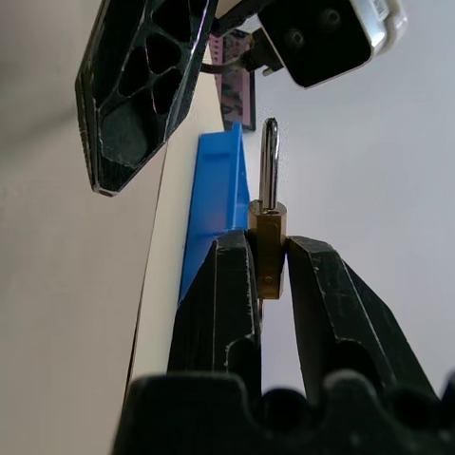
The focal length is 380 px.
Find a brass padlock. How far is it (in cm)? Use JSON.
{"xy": [269, 239], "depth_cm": 9.9}
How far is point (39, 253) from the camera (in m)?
0.187
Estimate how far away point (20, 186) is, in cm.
17.2
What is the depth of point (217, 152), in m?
0.519
